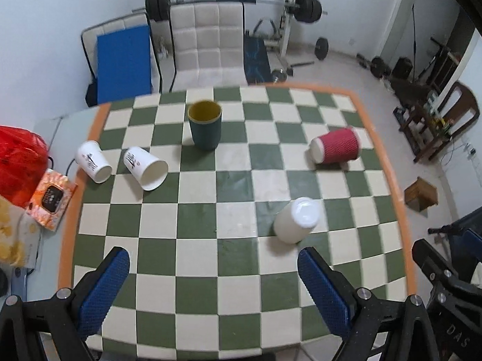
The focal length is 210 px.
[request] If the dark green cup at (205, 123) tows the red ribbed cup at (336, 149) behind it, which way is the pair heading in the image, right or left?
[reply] left
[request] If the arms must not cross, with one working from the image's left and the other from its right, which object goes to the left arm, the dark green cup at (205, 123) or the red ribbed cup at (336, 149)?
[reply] the dark green cup
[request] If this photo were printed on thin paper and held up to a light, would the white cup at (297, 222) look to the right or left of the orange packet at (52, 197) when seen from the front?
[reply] right
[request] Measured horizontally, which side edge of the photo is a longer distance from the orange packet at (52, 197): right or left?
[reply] right
